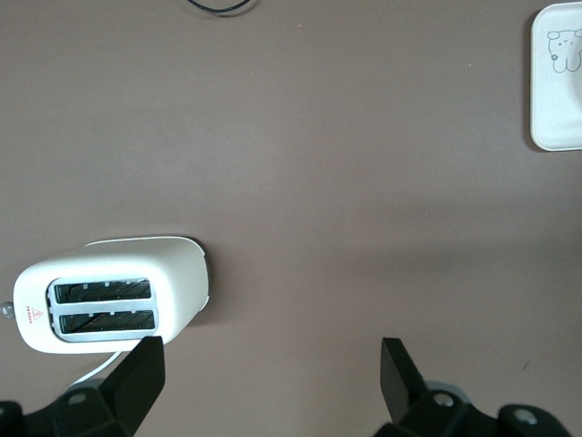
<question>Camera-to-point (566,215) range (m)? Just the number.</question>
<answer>0.60</answer>
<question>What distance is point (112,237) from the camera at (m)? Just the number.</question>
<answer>0.64</answer>
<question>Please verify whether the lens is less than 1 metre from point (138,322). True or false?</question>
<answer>true</answer>
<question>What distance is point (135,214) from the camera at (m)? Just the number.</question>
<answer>0.63</answer>
